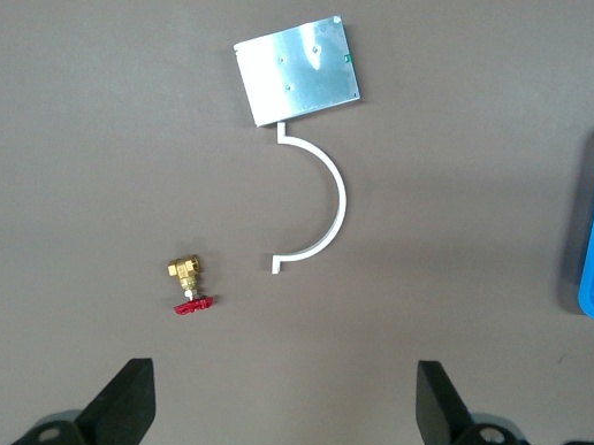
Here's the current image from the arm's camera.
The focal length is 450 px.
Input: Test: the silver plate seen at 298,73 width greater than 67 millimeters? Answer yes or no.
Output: yes
